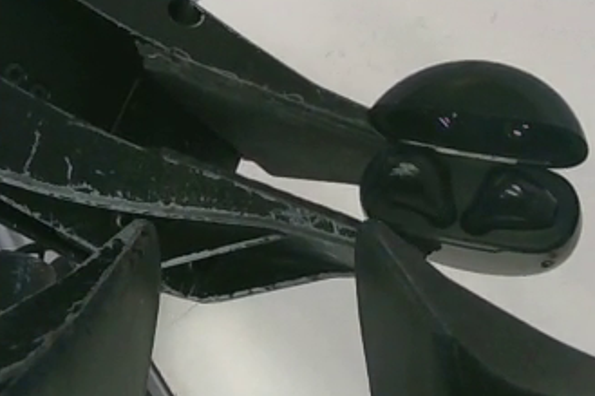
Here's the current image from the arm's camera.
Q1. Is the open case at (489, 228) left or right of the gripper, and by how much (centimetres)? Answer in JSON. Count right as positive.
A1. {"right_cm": 5}

